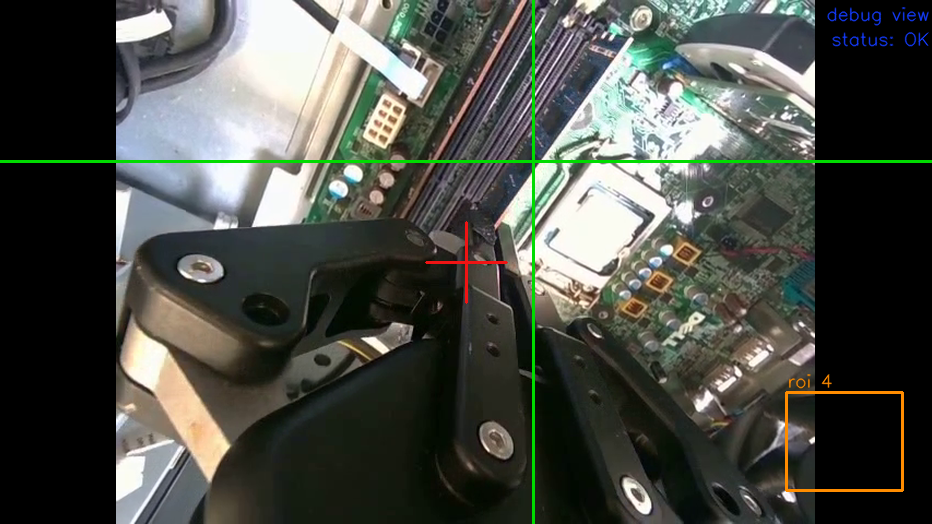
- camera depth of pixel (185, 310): 6.3 cm.
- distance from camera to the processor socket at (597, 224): 19.7 cm.
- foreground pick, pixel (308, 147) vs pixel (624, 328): Pixel (308, 147).
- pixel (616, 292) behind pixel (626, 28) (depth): 5.6 cm.
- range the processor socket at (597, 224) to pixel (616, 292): 4.1 cm.
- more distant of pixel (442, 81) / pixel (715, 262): Pixel (715, 262).
